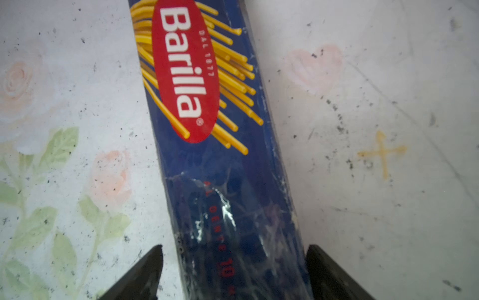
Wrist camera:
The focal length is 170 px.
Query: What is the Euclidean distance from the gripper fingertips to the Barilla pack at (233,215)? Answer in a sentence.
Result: The gap is 3.0 cm.
